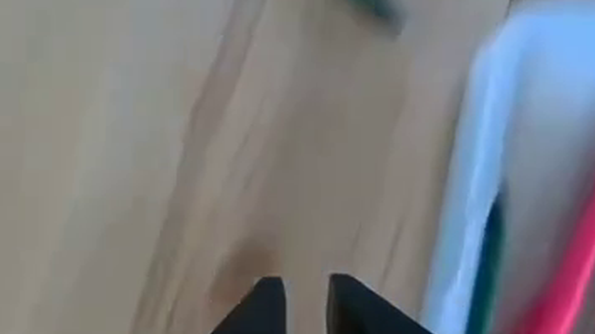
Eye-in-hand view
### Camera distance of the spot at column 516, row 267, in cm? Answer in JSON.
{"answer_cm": 20.5}

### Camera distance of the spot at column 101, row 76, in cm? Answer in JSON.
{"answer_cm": 17.6}

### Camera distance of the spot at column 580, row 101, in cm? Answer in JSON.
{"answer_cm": 22.2}

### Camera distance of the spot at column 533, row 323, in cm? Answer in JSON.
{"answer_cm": 19.6}

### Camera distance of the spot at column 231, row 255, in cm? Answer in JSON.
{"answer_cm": 17.9}

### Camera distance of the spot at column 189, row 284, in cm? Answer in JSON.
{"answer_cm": 17.4}

